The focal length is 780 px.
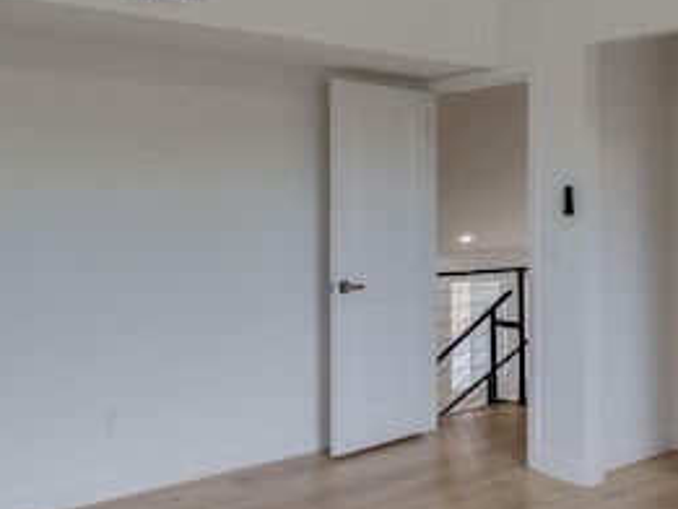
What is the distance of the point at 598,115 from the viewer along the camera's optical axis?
4.08m

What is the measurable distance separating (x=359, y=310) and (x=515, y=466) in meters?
1.12

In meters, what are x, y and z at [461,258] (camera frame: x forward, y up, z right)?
(9.32, -0.02, 1.34)

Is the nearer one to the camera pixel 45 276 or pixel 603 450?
pixel 45 276

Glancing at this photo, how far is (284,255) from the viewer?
4.21 metres

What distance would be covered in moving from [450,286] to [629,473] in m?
4.04

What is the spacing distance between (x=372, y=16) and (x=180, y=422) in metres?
2.17

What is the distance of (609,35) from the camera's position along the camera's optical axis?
150 inches

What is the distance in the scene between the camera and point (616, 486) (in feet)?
13.4

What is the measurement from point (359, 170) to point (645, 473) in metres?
2.10

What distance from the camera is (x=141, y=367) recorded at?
365 centimetres

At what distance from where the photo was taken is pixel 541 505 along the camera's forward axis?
380cm

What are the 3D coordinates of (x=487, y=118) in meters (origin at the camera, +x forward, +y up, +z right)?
(6.48, 1.11, 1.15)

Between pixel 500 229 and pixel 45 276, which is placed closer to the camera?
pixel 45 276

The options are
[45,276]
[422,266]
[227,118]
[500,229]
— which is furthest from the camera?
[500,229]

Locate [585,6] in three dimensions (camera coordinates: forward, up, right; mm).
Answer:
(3880, 1194, 1149)

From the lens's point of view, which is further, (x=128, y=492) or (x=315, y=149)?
(x=315, y=149)

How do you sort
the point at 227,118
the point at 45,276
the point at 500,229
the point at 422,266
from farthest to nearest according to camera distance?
the point at 500,229 → the point at 422,266 → the point at 227,118 → the point at 45,276

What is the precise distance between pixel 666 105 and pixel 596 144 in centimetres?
82

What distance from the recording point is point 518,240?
8.96m

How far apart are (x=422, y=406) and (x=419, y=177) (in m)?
1.34

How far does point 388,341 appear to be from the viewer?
454 centimetres

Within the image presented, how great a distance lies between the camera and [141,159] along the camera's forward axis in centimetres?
358
